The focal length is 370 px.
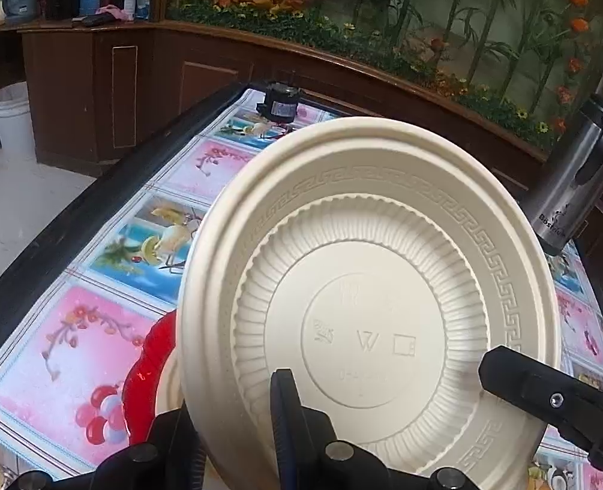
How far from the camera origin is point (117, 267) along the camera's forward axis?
0.302 meters

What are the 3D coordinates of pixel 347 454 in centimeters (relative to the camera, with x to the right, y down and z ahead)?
(1.2, 4.6, 7.3)

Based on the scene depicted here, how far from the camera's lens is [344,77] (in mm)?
1252

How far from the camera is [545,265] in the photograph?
12.8 cm

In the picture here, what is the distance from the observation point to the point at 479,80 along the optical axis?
4.034 feet

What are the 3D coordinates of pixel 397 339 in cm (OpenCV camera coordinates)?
(4.1, 3.9, 14.9)

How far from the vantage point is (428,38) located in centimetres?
118.0

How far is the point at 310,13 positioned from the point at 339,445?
1443 millimetres

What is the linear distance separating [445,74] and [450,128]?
0.210 meters

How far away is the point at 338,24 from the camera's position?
3.983ft

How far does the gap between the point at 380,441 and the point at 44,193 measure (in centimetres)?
173.9

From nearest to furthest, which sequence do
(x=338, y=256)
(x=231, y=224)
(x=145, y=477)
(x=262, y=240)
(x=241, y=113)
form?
(x=145, y=477) < (x=231, y=224) < (x=262, y=240) < (x=338, y=256) < (x=241, y=113)

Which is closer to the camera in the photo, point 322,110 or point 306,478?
point 306,478

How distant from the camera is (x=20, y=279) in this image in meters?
0.258

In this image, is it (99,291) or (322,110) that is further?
(322,110)

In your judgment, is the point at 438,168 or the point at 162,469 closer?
the point at 162,469

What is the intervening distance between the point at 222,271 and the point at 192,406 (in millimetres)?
36

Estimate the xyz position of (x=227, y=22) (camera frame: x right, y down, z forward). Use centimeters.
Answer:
(-23.9, -85.2, 120.2)

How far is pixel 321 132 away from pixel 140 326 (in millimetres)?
224

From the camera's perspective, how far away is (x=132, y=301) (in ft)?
0.926

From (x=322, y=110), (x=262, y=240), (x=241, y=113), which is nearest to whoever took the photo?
(x=262, y=240)

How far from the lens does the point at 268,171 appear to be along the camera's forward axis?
114 millimetres

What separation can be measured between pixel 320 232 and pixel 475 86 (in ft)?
4.680
